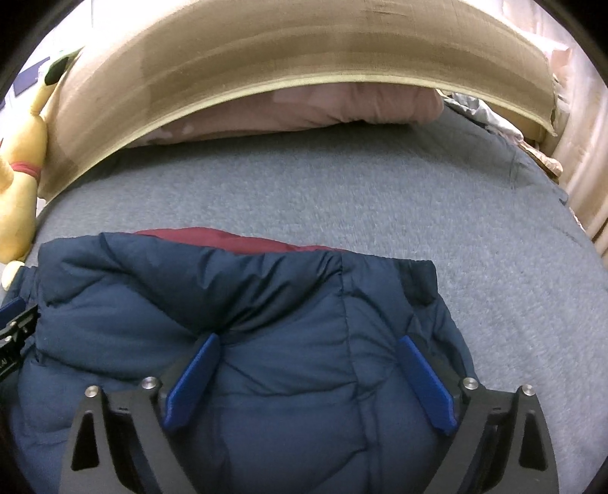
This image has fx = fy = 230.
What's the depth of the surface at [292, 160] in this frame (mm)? 275 mm
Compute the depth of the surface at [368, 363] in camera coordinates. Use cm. 10.7 cm
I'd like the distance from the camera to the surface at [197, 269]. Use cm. 11.5 cm
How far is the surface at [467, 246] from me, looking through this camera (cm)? 19.5 cm
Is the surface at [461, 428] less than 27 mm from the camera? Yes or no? No
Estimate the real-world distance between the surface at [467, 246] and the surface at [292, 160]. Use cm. 22.9 cm
